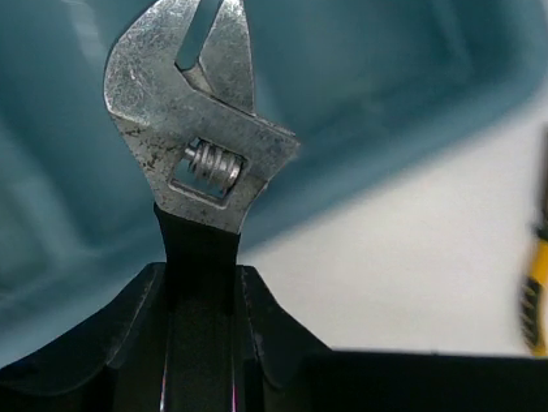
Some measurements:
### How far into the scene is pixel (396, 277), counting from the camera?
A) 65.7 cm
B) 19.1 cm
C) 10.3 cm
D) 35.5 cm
D)

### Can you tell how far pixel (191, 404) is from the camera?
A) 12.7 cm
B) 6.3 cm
A)

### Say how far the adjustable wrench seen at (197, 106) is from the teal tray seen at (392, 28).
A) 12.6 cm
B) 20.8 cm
B)

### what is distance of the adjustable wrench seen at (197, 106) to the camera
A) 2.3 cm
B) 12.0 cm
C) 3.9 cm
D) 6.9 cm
B)

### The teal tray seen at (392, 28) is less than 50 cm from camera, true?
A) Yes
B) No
A)

